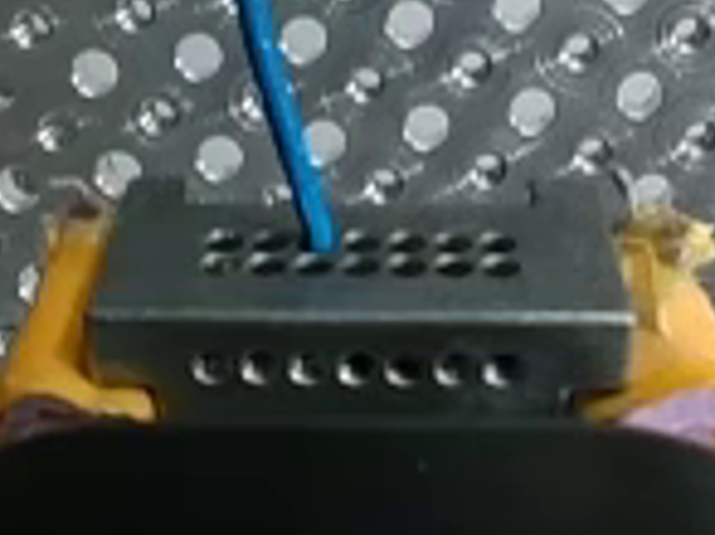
- How far into the scene is pixel column 547, row 31, counting from the camera? Use inches.
- 10.5 inches.
- depth of pixel column 503, row 508
Use inches.
- 3.2 inches.
- How far back from the lens is pixel column 41, row 143? Use inches.
- 11.0 inches.
- Farther one, pixel column 260, row 318 or pixel column 483, row 94?
- Pixel column 483, row 94.
